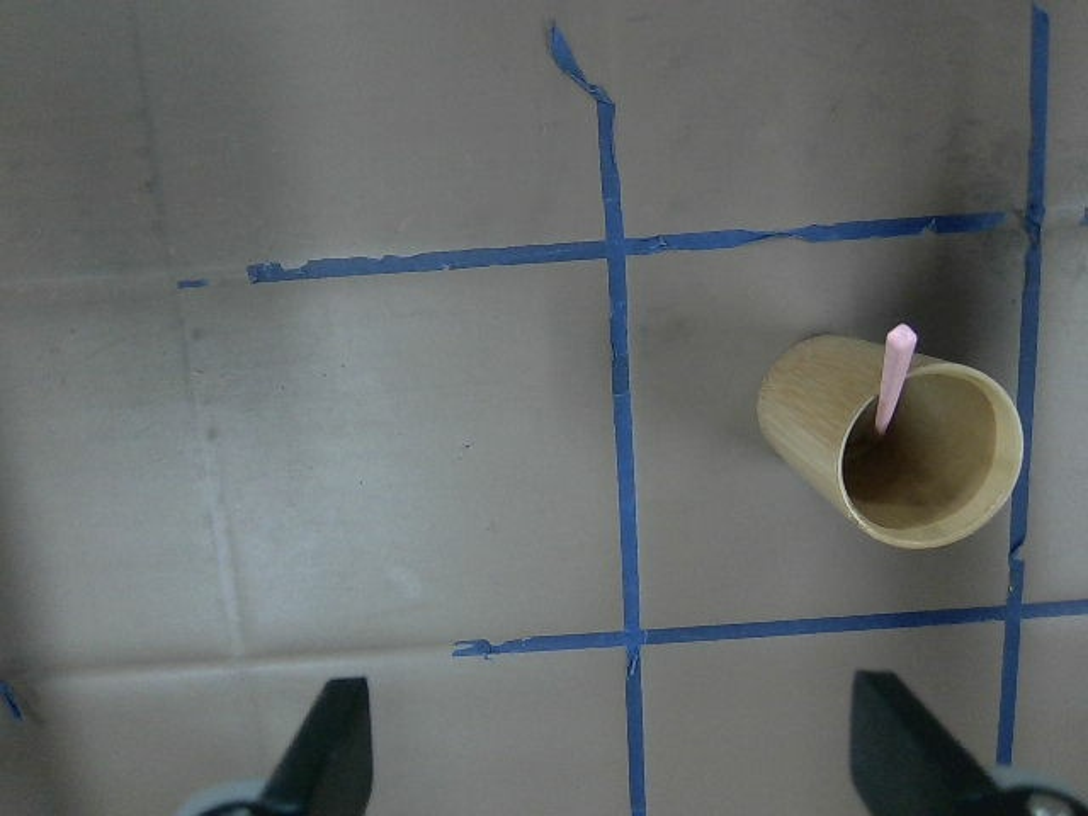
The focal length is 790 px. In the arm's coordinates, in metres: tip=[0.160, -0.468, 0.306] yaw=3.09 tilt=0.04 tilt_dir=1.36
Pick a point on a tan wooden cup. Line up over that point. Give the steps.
Tan wooden cup: at (923, 485)
Spot straight below the gripper: (572, 437)
Error right in the picture ≈ 0.173 m
Error up in the picture ≈ -0.013 m
Picture right, in the arm's axes = (cos(yaw), sin(yaw)) = (cos(3.09), sin(3.09)) = (-0.999, 0.052)
Picture up, in the arm's axes = (-sin(yaw), cos(yaw)) = (-0.052, -0.999)
Move = error right · picture right + error up · picture up = 0.173 · (-0.999, 0.052) + (-0.013) · (-0.052, -0.999) = (-0.172, 0.022) m
Goal = tip + move = (0.160, -0.468) + (-0.172, 0.022) = (-0.012, -0.446) m
Length of the move = √((-0.172)² + 0.022²) = 0.173 m
Lined up to begin with (within 0.02 m)? 0.173 ≥ 0.02, so no
